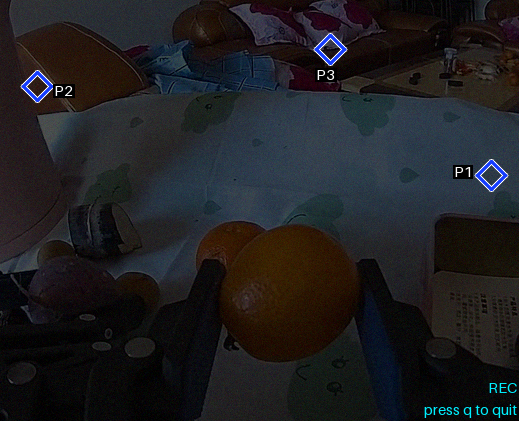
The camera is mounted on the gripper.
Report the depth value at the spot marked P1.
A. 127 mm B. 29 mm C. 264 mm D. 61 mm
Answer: C
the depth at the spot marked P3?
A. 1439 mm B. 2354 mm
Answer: B
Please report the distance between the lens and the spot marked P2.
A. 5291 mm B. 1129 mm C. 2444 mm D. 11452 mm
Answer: B
